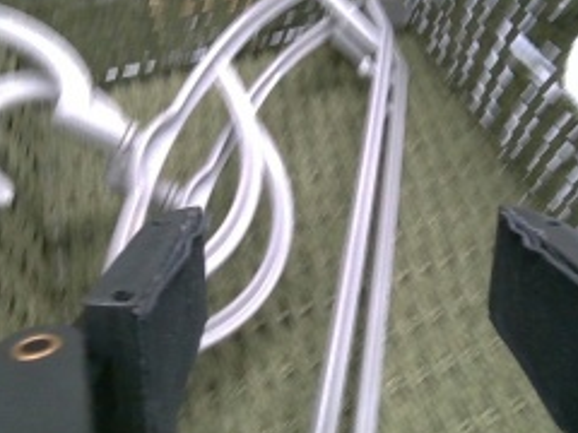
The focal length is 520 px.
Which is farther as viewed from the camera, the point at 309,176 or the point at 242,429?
the point at 309,176

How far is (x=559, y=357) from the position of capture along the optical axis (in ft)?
0.262

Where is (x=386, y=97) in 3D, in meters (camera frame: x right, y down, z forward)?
(0.057, -0.070, 0.305)

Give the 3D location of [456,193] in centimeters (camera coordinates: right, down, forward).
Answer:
(9.0, -1.2, 27.9)

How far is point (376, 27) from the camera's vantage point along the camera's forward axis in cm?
30.1

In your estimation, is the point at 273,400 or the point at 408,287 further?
the point at 408,287

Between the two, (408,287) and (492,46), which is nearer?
(408,287)

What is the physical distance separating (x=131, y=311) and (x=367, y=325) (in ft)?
0.591

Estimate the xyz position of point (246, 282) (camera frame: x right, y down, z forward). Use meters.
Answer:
(-0.020, 0.031, 0.246)

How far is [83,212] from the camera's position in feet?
0.887

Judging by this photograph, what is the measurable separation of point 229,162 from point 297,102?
6.7 cm

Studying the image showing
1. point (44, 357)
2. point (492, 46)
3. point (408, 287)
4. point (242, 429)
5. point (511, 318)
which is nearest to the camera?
point (44, 357)

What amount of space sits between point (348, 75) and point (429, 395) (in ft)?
0.653

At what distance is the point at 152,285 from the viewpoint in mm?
74

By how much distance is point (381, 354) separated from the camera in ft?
0.749

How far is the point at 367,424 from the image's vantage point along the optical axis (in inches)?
8.33

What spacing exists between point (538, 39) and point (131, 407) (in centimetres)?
24.1

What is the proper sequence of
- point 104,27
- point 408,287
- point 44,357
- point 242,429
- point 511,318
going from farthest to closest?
point 104,27, point 408,287, point 242,429, point 511,318, point 44,357

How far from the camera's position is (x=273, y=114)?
1.017 feet

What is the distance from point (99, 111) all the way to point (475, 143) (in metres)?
0.204

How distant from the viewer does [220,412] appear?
217mm

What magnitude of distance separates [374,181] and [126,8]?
0.170 meters

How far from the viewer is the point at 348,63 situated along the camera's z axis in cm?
33.6
